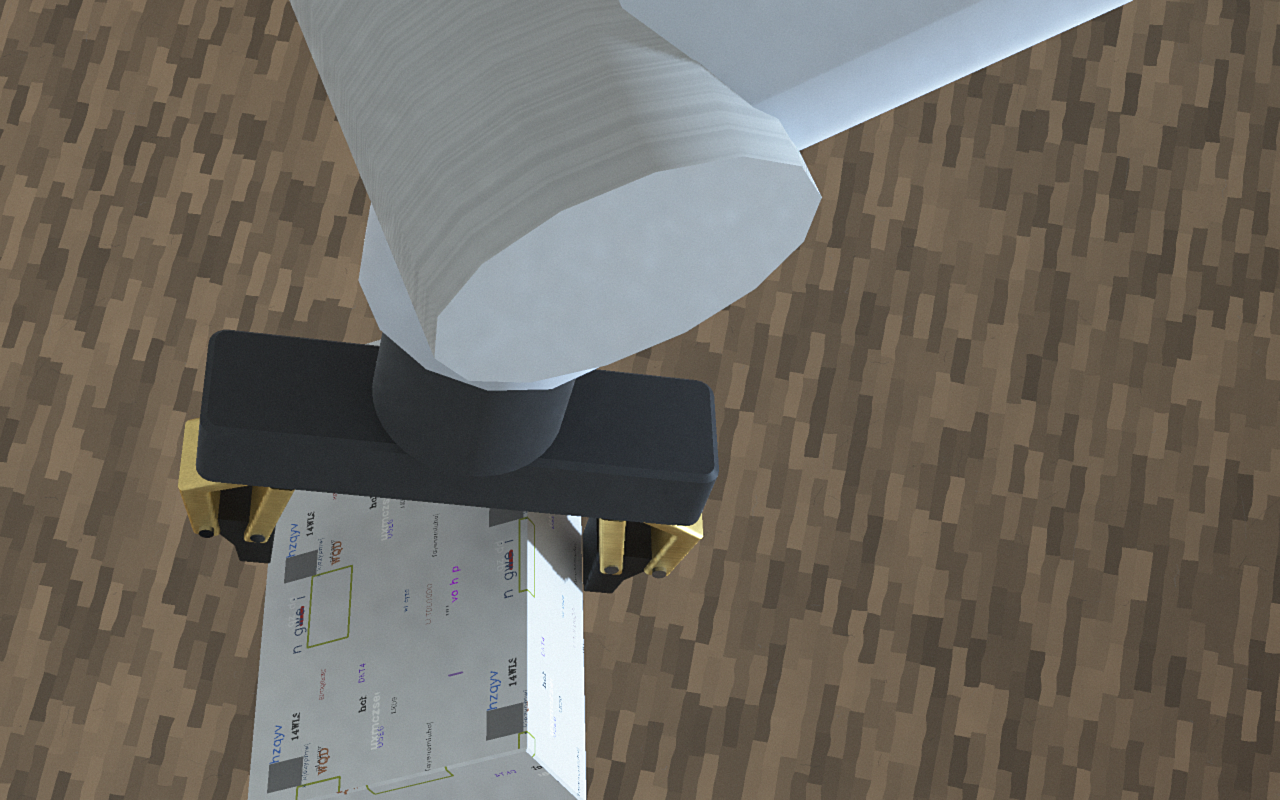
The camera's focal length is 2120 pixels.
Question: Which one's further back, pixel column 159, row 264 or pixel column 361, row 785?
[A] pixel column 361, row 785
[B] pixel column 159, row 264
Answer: [B]

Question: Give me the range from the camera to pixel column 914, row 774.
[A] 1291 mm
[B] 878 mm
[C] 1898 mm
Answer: [C]

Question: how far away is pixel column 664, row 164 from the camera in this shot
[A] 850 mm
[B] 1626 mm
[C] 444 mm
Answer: [C]

